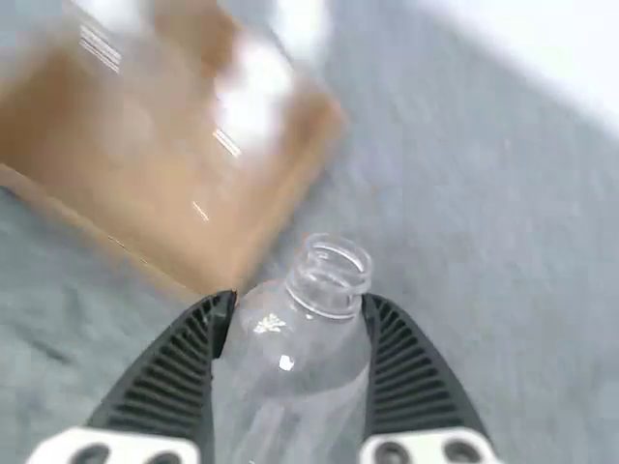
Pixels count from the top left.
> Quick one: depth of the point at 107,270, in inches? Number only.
10.9
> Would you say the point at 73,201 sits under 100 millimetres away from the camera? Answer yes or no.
no
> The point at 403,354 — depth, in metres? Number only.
0.105
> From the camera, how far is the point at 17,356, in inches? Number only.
9.7
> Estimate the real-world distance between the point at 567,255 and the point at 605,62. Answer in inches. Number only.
8.2
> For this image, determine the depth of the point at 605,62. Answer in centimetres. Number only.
43.8
